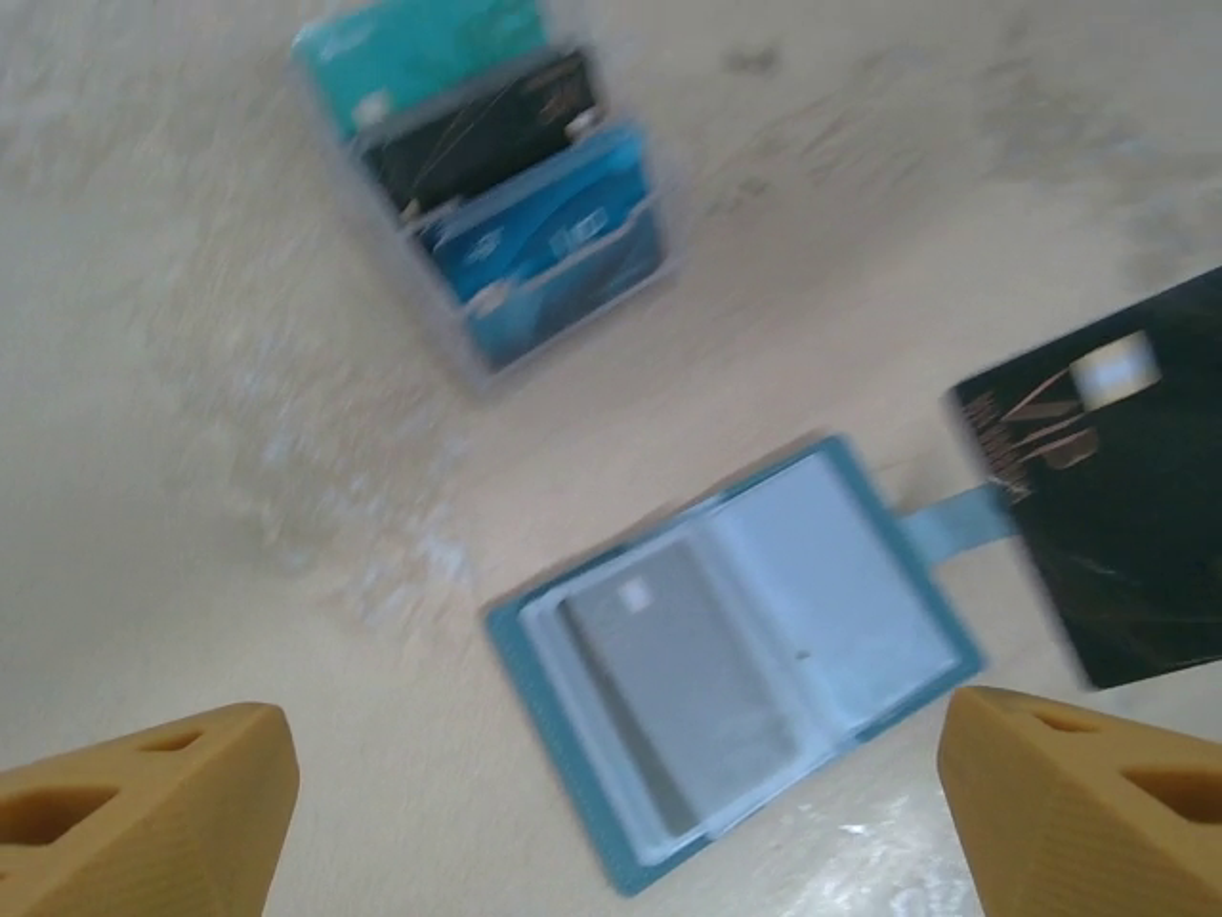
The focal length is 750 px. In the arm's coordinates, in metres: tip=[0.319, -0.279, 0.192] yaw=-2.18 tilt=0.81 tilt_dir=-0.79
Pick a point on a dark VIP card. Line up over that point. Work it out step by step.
Dark VIP card: at (1096, 428)
Spot straight below the gripper: (512, 720)
Gap right in the picture ≈ 0.092 m
Gap up in the picture ≈ 0.051 m
Picture right, in the arm's axes = (cos(yaw), sin(yaw)) = (cos(-2.18), sin(-2.18)) = (-0.572, -0.820)
Picture up, in the arm's axes = (-sin(yaw), cos(yaw)) = (0.820, -0.572)
Move = gap right × picture right + gap up × picture up = 0.092 × (-0.572, -0.820) + 0.051 × (0.820, -0.572) = (-0.011, -0.105) m
Goal = tip + move = (0.319, -0.279) + (-0.011, -0.105) = (0.308, -0.384) m
Length of the move = √((-0.011)² + (-0.105)²) = 0.106 m
Lined up before moving (within 0.02 m)? 0.106 ≥ 0.02, so no
